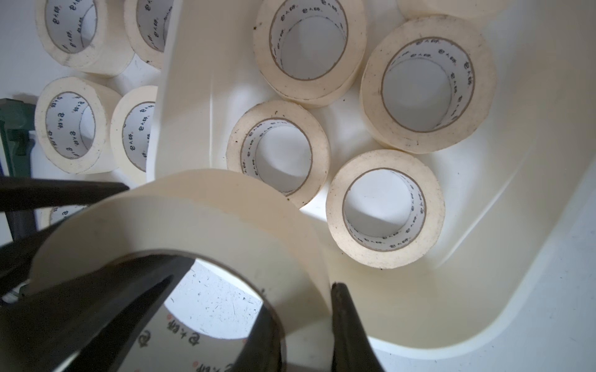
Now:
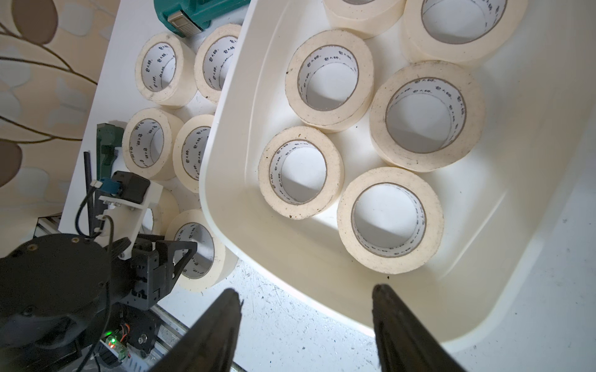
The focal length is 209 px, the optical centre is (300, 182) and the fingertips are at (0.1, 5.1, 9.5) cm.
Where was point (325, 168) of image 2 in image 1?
[310, 153]
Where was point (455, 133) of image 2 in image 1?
[459, 107]
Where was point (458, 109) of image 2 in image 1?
[464, 78]
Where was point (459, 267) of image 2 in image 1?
[458, 255]
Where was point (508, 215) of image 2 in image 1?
[517, 204]
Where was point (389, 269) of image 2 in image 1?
[385, 264]
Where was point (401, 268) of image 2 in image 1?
[398, 262]
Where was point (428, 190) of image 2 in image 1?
[429, 175]
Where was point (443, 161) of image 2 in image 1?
[446, 141]
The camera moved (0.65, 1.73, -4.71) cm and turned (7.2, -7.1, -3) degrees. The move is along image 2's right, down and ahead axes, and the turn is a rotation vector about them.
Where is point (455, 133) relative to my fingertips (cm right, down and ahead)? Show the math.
Match in image 1: (459, 107)
Lens distortion: small
With the camera's turn undone = (459, 107) rotated by (-7.2, 7.1, 3) degrees = (501, 139)
Shift in x = 501 - 455 = 46 px
Pixels from centre = 501 - 300 = 201 px
Depth = (focal length * move right - pixels from centre * move ahead) / shift = (209 * 0.65 - 201 * (-4.71)) / 46 = (135.85 - (-946.71)) / 46 = 1082.56 / 46 = 23.5 cm
Right of the camera ~ 17.4 cm
Down from the camera ~ -5.2 cm
Offset = (right, down, depth) - fingertips = (17.4, -5.2, 23.5) - (0.1, 5.1, 9.5) = (17.3, -10.3, 14.0) cm
If I closed now, would that point be between the fingertips? no
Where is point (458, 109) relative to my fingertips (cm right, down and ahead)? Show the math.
Match in image 1: (464, 78)
Lens distortion: small
With the camera's turn undone = (464, 78) rotated by (-7.2, 7.1, 3) degrees = (505, 109)
Shift in x = 505 - 458 = 47 px
Pixels from centre = 505 - 300 = 205 px
Depth = (focal length * move right - pixels from centre * move ahead) / shift = (209 * 0.65 - 205 * (-4.71)) / 47 = (135.85 - (-965.55)) / 47 = 1101.4 / 47 = 23.4 cm
Right of the camera ~ 17.7 cm
Down from the camera ~ -7.7 cm
Offset = (right, down, depth) - fingertips = (17.7, -7.7, 23.4) - (0.1, 5.1, 9.5) = (17.6, -12.8, 13.9) cm
If I closed now, would that point be between the fingertips? no
